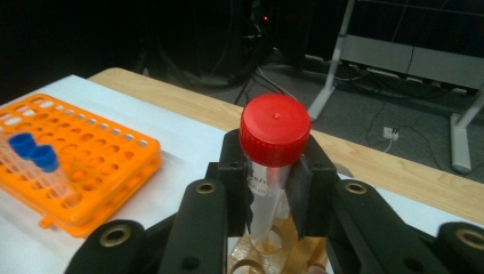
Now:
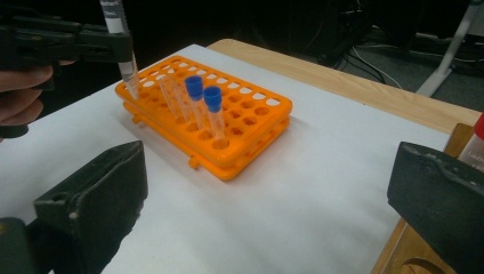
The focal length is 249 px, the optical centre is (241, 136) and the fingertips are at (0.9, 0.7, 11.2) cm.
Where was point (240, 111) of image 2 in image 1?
[104, 156]
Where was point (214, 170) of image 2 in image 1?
[69, 229]
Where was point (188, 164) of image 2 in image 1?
[40, 226]
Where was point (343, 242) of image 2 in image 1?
out of view
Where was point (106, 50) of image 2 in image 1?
out of view
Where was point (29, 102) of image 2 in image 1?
out of view
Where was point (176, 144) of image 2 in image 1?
[26, 203]
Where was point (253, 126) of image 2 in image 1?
[115, 173]
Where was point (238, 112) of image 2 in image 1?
[101, 158]
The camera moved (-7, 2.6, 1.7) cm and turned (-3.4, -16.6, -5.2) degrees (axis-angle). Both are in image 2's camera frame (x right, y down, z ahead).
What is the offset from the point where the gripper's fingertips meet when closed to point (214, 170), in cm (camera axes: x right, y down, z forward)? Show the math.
Same point in image 1: (69, 229)
Lens distortion: small
Without the rotation = (69, 229) rotated by (3.4, 16.6, 5.2) degrees = (156, 191)
Disparity in x = 156 − 214 = -58 px
Pixels from centre = 156 − 241 = -85 px
Depth = (focal length × move right − pixels from centre × move ahead) / disparity = (249 × (-7) − (-85) × 1.7) / (-58) = (-1743 − (-144.5)) / (-58) = -1598.5 / (-58) = 27.6 cm
Right of the camera = (x − centre x) × depth / focal length = (214 − 241) × 27.6 / 249 = -3.0 cm
Down from the camera = (y − centre y) × depth / focal length = (170 − 136) × 27.6 / 249 = 3.8 cm
Offset = (right, down, depth) − fingertips = (-3.0, 3.8, 27.6) − (0.9, 0.7, 11.2) = (-3.9, 3.1, 16.4) cm
Between the fingers? no
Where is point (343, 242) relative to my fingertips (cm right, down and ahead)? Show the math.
Same point in image 1: out of view, so can't triangulate
Depth by eye ≈ 22.0 cm
Right of the camera = (x − centre x) × depth / focal length = (343 − 241) × 22.0 / 249 = 9.0 cm
Down from the camera = (y − centre y) × depth / focal length = (242 − 136) × 22.0 / 249 = 9.4 cm
Offset = (right, down, depth) − fingertips = (9.0, 9.4, 22.0) − (0.9, 0.7, 11.2) = (8.1, 8.7, 10.8) cm
Between the fingers? no
